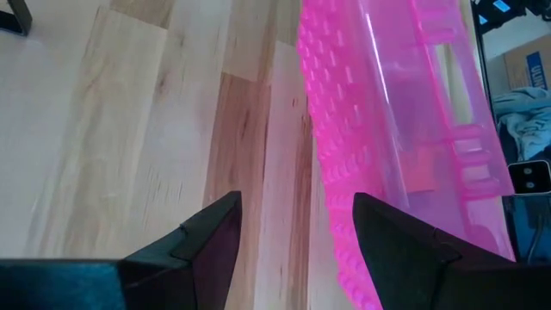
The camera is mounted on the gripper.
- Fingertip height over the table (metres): 0.103
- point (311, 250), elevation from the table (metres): 0.000
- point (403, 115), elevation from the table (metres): 0.129
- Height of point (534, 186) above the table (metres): 0.039
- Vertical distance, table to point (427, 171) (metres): 0.132
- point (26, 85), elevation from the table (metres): 0.000
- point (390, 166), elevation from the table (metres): 0.125
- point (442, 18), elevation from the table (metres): 0.140
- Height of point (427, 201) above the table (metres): 0.131
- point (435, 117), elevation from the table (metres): 0.135
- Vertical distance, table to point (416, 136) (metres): 0.131
